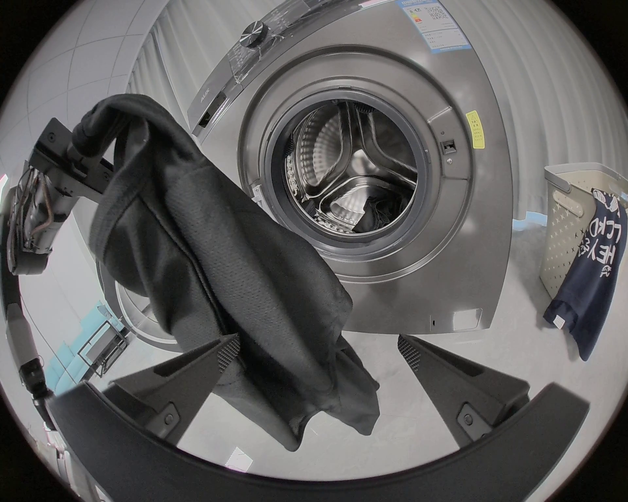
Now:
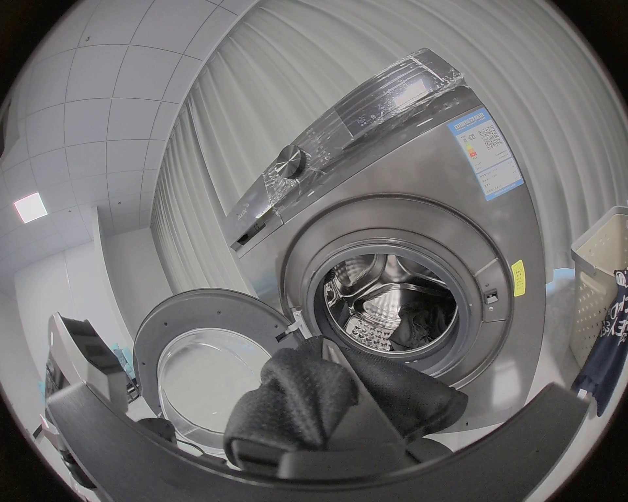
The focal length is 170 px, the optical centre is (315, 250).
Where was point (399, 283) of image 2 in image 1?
[365, 177]
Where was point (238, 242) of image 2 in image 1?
[200, 125]
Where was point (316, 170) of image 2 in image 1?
[276, 35]
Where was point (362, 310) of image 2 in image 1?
[329, 210]
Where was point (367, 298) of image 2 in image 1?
[334, 197]
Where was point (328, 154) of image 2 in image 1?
[288, 22]
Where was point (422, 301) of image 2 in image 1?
[387, 194]
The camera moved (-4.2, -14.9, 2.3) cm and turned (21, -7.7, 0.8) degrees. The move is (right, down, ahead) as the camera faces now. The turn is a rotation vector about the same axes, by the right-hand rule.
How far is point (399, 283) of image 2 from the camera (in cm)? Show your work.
In image 1: (365, 177)
Lens distortion: too large to triangulate
Depth: about 52.0 cm
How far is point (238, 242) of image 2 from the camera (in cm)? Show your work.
In image 1: (200, 125)
Lens distortion: too large to triangulate
Depth: about 41.7 cm
